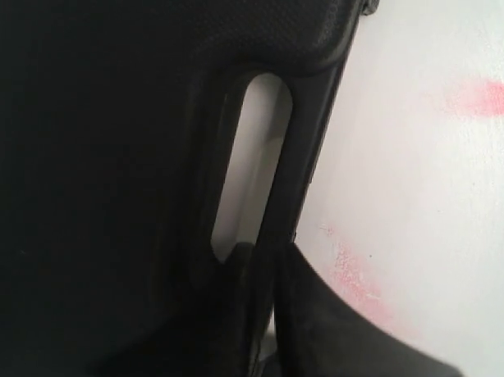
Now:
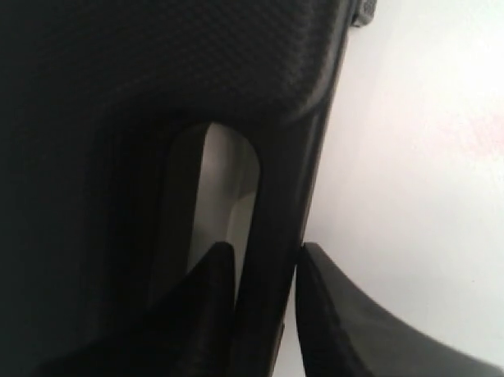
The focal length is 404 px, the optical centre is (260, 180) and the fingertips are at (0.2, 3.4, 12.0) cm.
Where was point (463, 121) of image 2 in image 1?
[437, 89]
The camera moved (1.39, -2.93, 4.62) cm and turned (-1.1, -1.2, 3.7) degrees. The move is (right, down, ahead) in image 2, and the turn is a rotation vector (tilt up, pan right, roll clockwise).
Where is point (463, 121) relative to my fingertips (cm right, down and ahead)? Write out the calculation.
Same point in image 1: (437, 89)
Lens distortion: small
Without the rotation = (437, 89) rotated by (1.1, 1.2, -3.7) degrees = (441, 68)
Parallax in y = 68 − 121 = -53 px
Pixels from centre = 68 − 180 = -112 px
Depth = (focal length × move down − pixels from centre × move ahead) ÷ parallax = (404 × (-2.93) − (-112) × 4.62) ÷ (-53) = (-1183.72 − (-517.44)) ÷ (-53) = -666.28 ÷ (-53) = 12.6 cm
Right of the camera = (x − centre x) × depth ÷ focal length = (463 − 260) × 12.6 ÷ 404 = 6.3 cm
Down from the camera = (y − centre y) × depth ÷ focal length = (121 − 180) × 12.6 ÷ 404 = -1.8 cm
From the fingertips = (right, down, depth) − fingertips = (6.3, -1.8, 12.6) − (0.2, 3.4, 12.0) = (6.1, -5.2, 0.6) cm
Between the fingers? no
